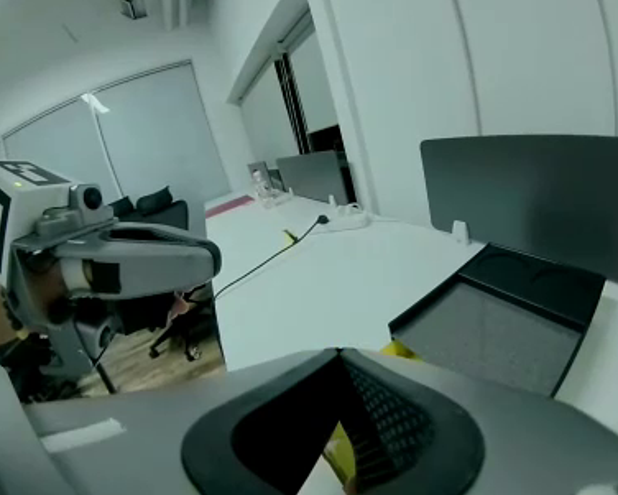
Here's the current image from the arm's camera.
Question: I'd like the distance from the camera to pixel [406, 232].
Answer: That's 67.6cm.

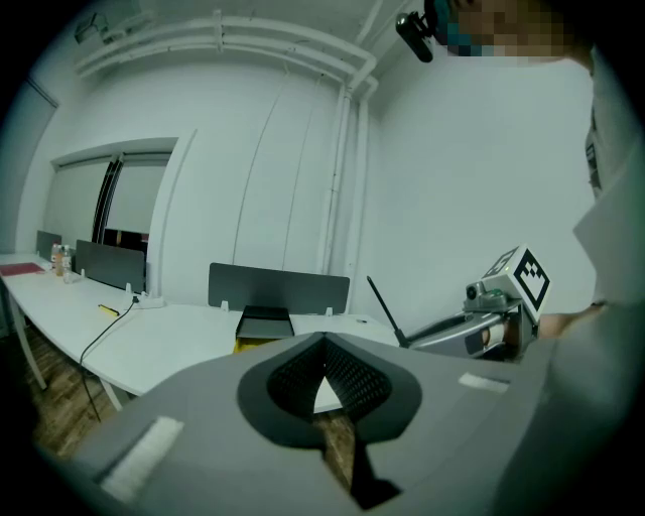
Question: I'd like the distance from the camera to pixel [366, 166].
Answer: That's 108.3cm.

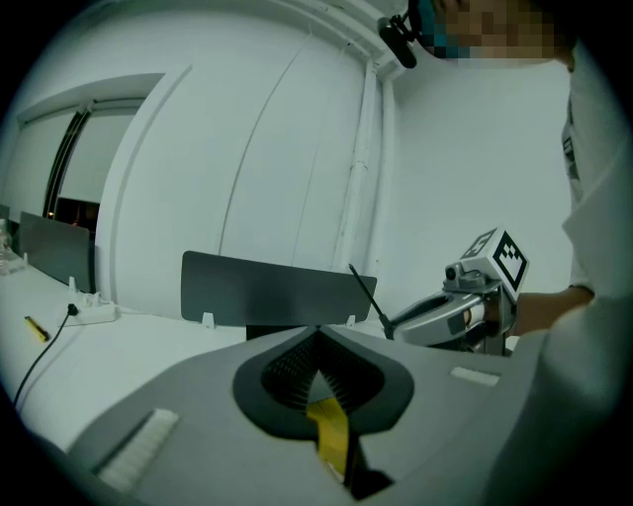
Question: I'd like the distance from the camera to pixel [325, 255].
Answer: That's 73.2cm.

